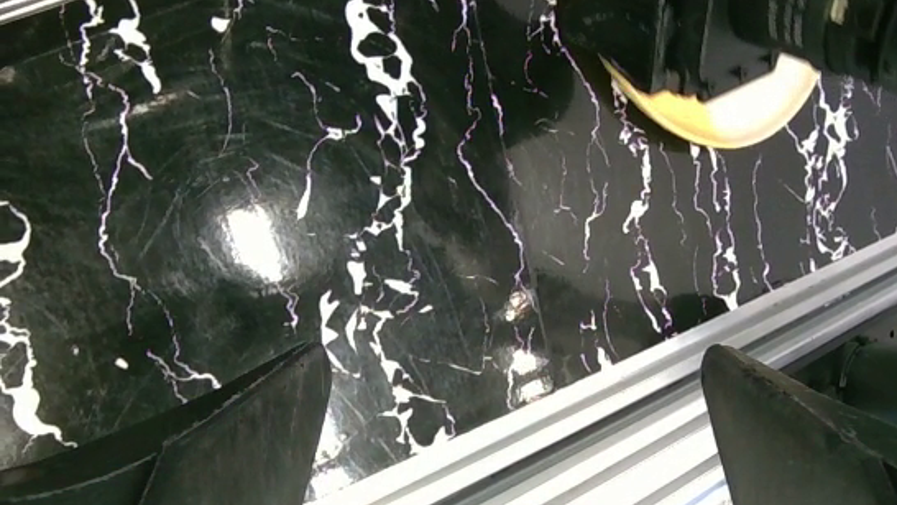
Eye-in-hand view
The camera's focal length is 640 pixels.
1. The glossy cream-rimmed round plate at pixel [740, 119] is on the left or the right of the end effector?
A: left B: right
B
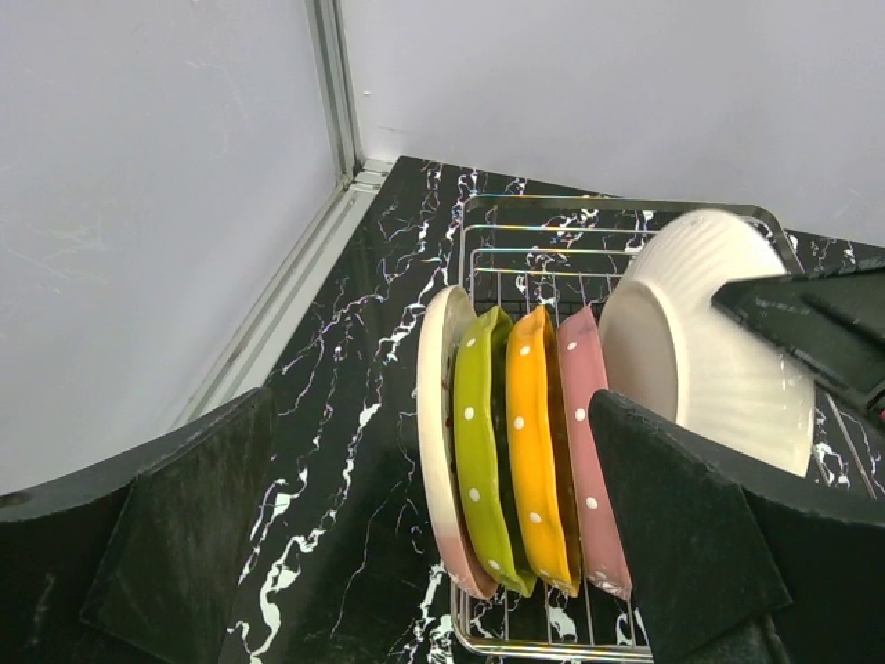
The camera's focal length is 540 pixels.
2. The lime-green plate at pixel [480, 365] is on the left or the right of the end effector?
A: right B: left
A
